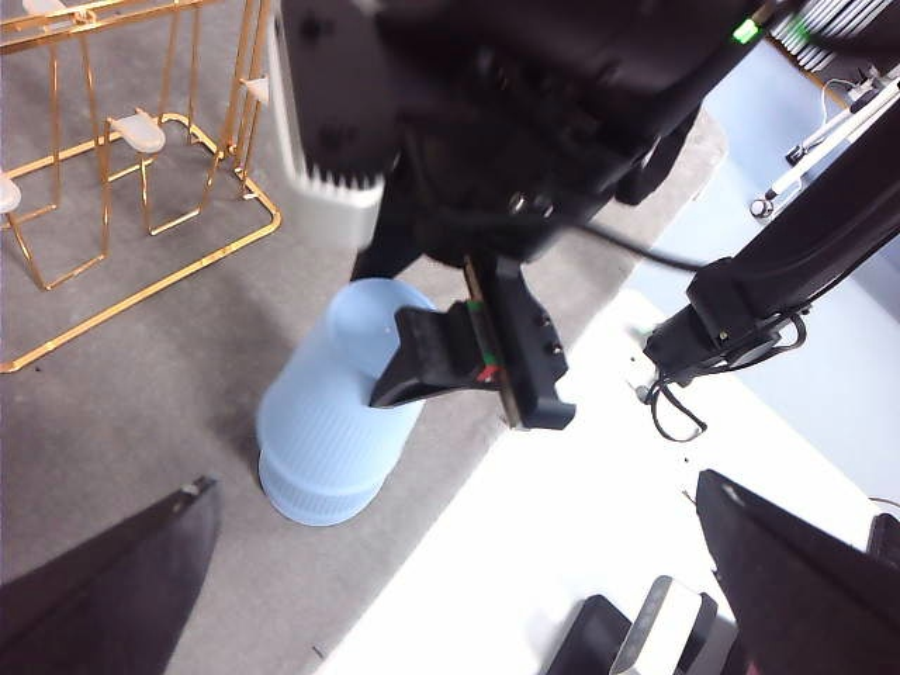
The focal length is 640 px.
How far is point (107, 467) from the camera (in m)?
0.396
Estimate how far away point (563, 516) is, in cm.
51.1
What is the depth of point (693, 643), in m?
0.484
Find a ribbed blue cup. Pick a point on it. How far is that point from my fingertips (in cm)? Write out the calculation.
Where the fingertips would meet: at (465, 491), depth ≈ 12.3 cm
Ribbed blue cup: at (329, 446), depth ≈ 33.9 cm
Ahead = object depth - fingertip depth = 33.9 - 12.3 = 21.6 cm
Right of the fingertips ≈ -7.0 cm
Down from the fingertips ≈ 2.8 cm
Straight-line distance = √(ahead² + right² + down²) = √(21.6² + (-7.0)² + 2.8²) = 22.9 cm
